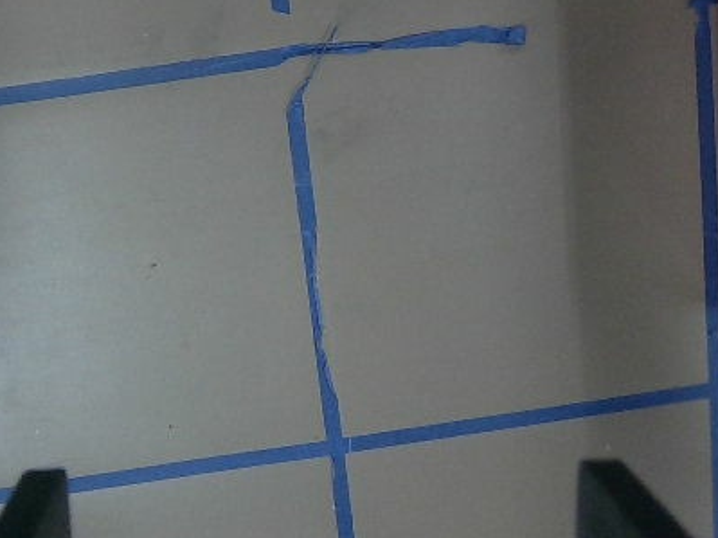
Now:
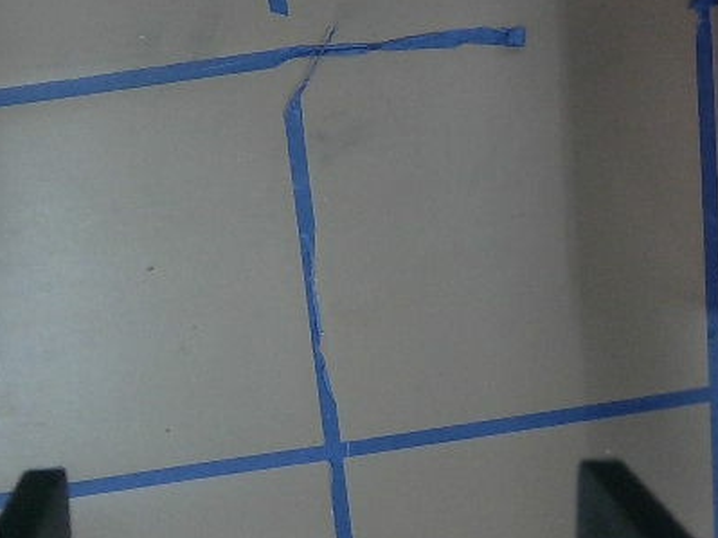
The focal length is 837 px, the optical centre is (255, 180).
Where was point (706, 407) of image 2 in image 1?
[705, 404]
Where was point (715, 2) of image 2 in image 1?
[714, 1]
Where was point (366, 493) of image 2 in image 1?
[367, 489]
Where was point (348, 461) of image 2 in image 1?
[349, 457]
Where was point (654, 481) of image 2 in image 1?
[653, 477]
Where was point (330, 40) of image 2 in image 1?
[331, 39]
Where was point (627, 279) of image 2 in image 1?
[626, 277]
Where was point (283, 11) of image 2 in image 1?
[284, 10]
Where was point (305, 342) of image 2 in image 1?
[306, 339]
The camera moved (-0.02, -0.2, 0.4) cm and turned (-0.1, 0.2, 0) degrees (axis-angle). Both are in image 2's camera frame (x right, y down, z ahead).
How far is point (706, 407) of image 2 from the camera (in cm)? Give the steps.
Match in image 1: (705, 404)
Lens distortion: small
Without the rotation = (705, 404) rotated by (0.1, -0.2, 0) degrees = (701, 402)
Disparity in x = 701 - 706 = -5 px, too small to triangulate
Estimated depth ≈ 51.3 cm
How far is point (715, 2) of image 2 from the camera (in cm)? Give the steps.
Match in image 1: (714, 1)
Lens distortion: small
Without the rotation = (714, 1) rotated by (0.1, -0.2, 0) degrees = (710, 0)
Disparity in x = 710 - 715 = -5 px, too small to triangulate
Estimated depth ≈ 47.5 cm
